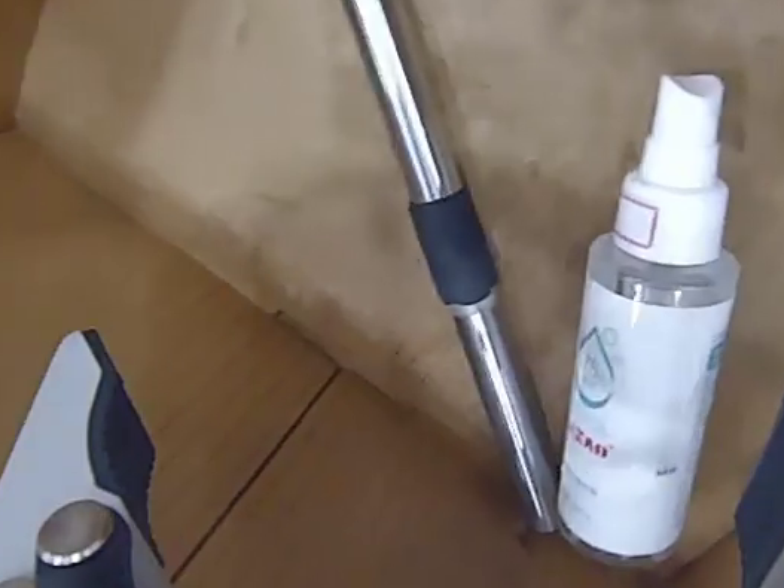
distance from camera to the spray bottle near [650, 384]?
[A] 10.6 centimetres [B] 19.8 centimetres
[B] 19.8 centimetres

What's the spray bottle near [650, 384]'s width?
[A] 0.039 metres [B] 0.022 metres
[A] 0.039 metres

